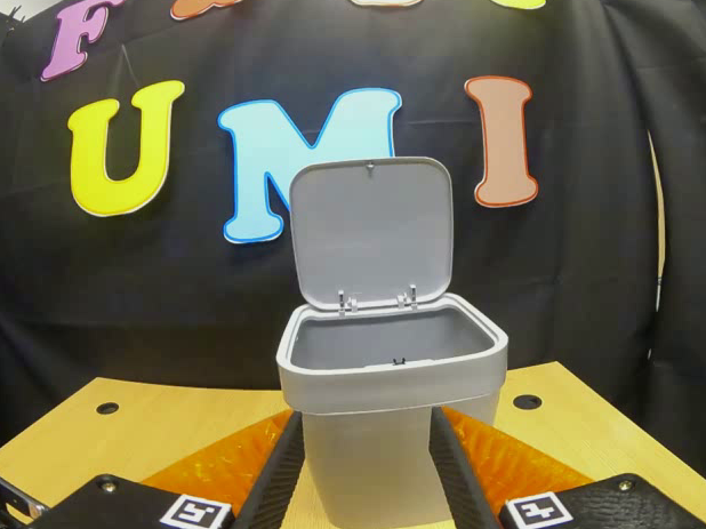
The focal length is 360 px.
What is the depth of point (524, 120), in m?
0.64
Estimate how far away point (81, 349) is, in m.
0.66
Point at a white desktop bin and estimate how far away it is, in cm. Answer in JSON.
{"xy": [390, 352], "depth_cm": 46.1}
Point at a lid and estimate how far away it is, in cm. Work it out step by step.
Pixel: (369, 203)
Edges: (292, 239), (452, 227)
Apparent size = √((452 - 292)² + (239 - 227)²) = 160 px
Physical size ≈ 19.2 cm
Depth = focal length × physical size / apparent size = 360 × 19.2 / 160 = 43.2 cm
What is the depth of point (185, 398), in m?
0.63
